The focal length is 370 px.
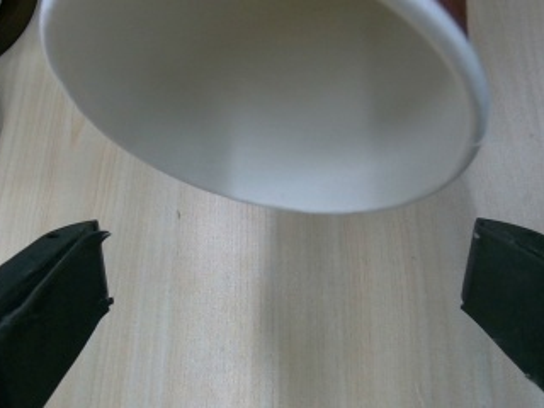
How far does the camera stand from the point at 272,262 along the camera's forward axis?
17.4 centimetres

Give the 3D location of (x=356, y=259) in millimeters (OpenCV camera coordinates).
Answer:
(38, 25, 168)

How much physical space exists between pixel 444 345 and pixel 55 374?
0.143 metres

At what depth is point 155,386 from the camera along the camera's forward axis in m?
0.164

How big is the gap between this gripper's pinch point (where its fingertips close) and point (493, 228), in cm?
5.7

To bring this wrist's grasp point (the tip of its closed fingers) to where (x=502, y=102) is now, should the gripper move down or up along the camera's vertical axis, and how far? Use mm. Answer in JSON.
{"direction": "up", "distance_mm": 56}

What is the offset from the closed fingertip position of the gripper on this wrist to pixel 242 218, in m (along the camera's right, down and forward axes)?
(-0.019, -0.001, 0.068)

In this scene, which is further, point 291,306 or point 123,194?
point 123,194

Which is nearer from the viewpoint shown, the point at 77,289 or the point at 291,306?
the point at 77,289

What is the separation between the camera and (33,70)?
23.2 centimetres

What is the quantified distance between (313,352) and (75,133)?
17.9 cm

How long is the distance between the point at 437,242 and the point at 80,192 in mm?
184

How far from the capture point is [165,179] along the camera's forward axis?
195 mm

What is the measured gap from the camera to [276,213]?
180mm

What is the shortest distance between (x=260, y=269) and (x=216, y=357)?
0.044m

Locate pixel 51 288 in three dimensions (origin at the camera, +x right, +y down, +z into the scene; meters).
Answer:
(-0.040, 0.015, 0.064)

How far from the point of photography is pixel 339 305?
0.164m

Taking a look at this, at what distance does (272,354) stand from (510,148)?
14.2 centimetres

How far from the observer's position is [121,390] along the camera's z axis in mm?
166

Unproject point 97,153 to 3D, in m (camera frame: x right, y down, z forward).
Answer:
(-0.100, -0.029, 0.206)

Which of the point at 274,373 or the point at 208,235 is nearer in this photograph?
the point at 274,373

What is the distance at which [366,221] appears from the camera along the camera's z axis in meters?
0.173

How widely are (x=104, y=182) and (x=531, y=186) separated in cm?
20.9

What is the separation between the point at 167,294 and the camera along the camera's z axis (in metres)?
0.176

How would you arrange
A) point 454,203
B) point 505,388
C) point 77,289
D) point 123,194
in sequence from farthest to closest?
point 123,194 → point 454,203 → point 505,388 → point 77,289

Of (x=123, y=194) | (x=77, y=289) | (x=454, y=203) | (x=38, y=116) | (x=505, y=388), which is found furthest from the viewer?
(x=38, y=116)

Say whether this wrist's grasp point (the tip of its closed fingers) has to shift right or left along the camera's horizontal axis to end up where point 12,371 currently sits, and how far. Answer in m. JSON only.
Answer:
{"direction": "left", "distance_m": 0.045}
